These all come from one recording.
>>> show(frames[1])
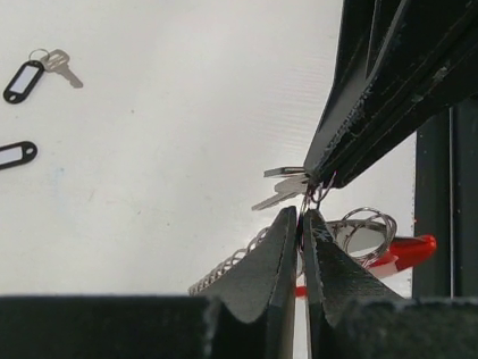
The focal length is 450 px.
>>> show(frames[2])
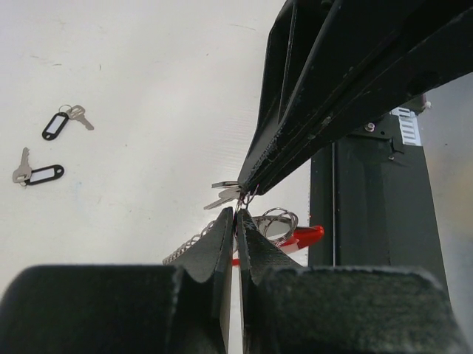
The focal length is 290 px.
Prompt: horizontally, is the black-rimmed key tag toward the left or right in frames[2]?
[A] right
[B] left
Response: [B] left

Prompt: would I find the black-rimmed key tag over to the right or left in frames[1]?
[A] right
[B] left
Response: [B] left

